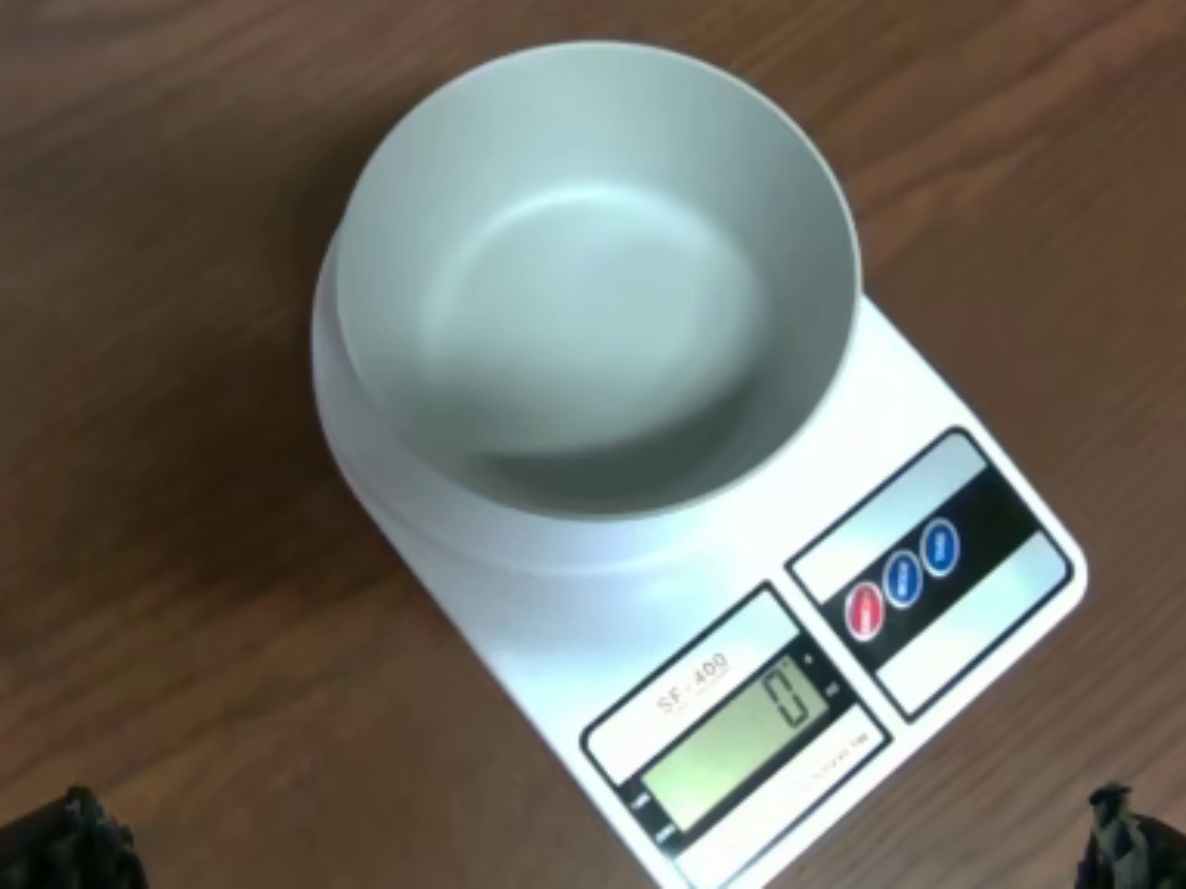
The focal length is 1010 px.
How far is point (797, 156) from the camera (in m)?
0.240
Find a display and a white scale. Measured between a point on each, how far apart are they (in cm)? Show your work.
Display: pixel (775, 704), depth ≈ 27.1 cm
White scale: pixel (741, 642), depth ≈ 27.3 cm
Gap in the image plane ≈ 1.9 cm
Depth gap = 27.3 − 27.1 = 0.2 cm
Distance = √(gap in the image plane² + depth gap²) = √(1.9² + 0.2²) = 1.9 cm
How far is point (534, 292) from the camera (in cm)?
27.2
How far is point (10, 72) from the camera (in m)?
0.330
